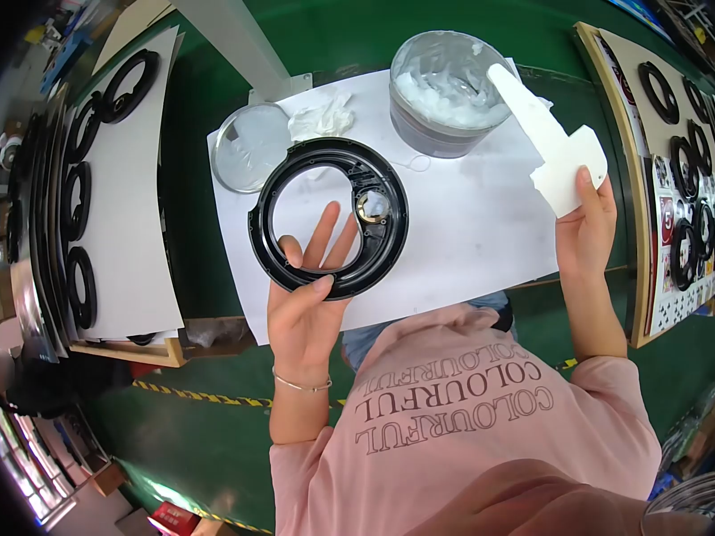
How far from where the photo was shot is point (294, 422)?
29.7 centimetres

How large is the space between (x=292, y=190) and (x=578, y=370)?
43.2cm

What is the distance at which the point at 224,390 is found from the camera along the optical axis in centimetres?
121.9

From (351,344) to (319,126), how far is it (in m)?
0.39

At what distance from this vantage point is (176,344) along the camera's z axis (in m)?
0.35

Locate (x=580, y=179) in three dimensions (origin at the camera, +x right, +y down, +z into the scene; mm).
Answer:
(197, -81, 176)

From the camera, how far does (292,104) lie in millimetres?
314

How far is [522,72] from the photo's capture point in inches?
10.80

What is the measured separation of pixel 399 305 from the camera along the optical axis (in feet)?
1.12

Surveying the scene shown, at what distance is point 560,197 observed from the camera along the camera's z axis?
7.87 inches

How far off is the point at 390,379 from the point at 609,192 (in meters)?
0.30

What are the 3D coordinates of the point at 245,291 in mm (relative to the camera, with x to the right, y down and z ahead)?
(-158, 32, 363)

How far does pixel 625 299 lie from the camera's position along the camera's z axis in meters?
0.30

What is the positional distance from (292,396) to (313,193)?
243 millimetres

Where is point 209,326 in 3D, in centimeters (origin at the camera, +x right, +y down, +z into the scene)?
(-53.1, 20.5, 86.2)

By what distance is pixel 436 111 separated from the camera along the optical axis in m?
0.21

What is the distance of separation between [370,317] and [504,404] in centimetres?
19.9

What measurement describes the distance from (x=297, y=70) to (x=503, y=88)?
30.55 inches
